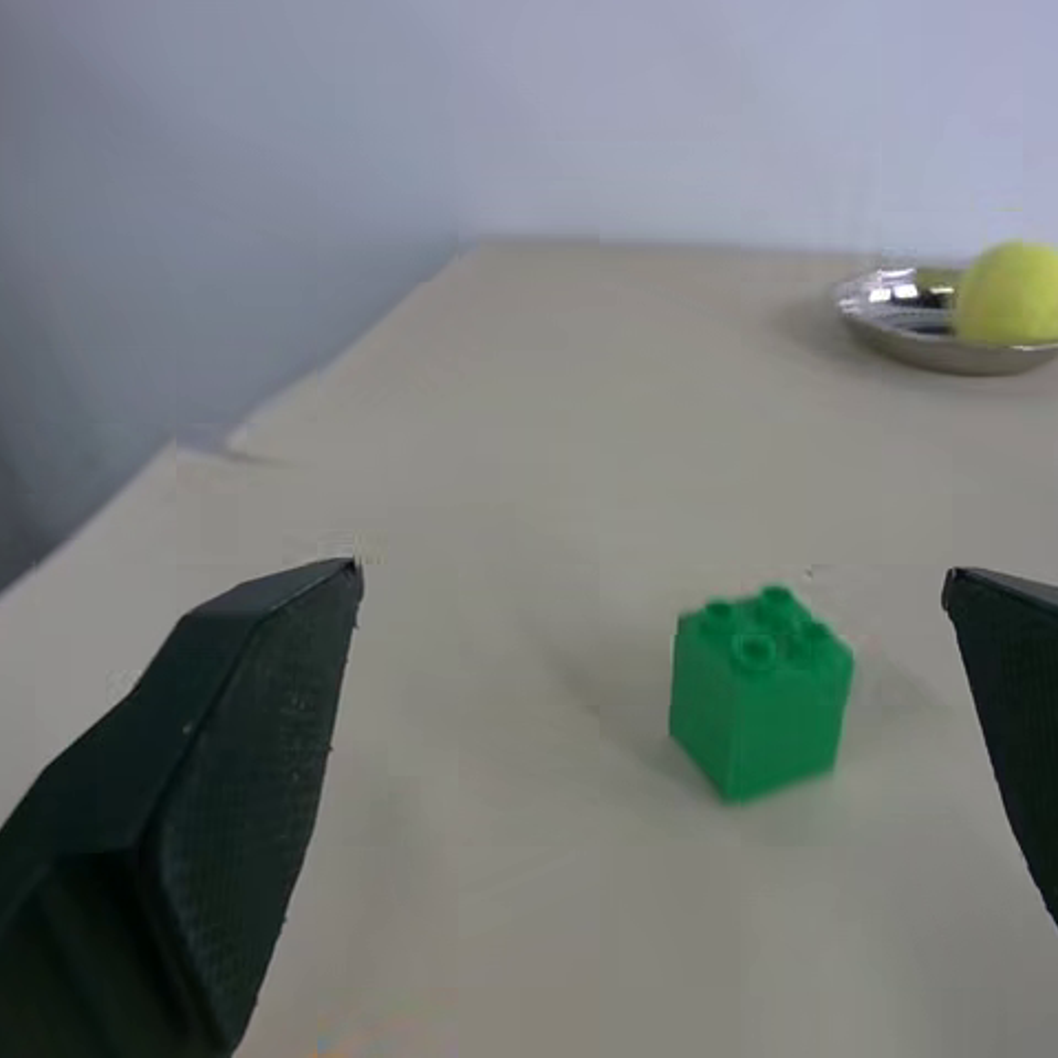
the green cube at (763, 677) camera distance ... 20.2 cm.
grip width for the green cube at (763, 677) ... 4.5 cm.
